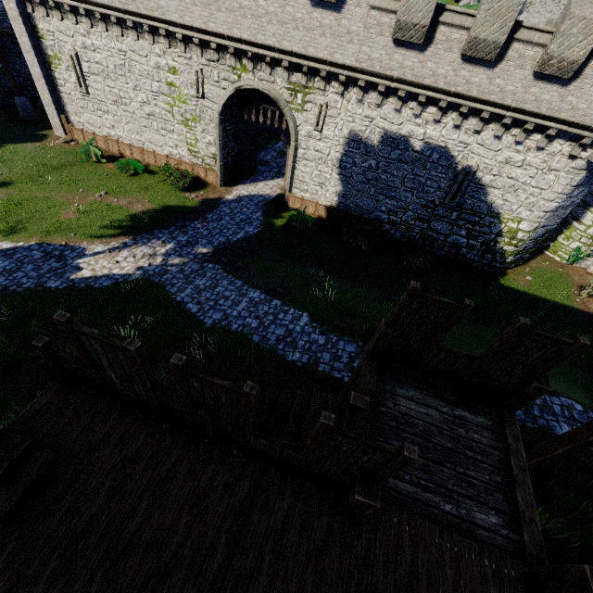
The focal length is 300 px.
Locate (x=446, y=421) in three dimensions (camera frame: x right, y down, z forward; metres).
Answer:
(3.05, 2.54, 6.04)

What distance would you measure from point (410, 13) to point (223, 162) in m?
13.1

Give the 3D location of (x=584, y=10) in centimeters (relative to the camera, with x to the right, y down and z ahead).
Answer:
(1037, -1030, 1069)

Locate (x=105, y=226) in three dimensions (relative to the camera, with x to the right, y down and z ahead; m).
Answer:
(-10.50, -3.84, 16.27)

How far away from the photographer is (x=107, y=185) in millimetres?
19047

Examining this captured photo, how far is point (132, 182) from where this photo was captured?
19828 mm

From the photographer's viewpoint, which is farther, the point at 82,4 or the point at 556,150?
the point at 82,4

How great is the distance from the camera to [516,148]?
47.8 ft

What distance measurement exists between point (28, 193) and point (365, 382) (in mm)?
21769

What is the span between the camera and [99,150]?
21.1 meters

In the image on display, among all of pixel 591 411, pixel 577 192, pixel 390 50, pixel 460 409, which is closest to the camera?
pixel 460 409

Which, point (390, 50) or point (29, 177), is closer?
point (390, 50)

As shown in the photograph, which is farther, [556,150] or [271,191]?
[271,191]

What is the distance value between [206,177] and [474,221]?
17.7 m

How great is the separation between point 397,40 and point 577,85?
7599mm

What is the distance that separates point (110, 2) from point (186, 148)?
7.44m

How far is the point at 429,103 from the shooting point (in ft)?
47.5

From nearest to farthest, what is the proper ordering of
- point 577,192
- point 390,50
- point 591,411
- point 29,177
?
point 591,411 → point 390,50 → point 577,192 → point 29,177

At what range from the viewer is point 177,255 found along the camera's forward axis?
51.1 feet

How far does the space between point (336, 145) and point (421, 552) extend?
17761 mm

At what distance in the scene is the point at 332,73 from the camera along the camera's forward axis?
48.9 feet

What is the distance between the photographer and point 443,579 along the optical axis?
167 inches

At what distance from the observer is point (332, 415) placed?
337 cm
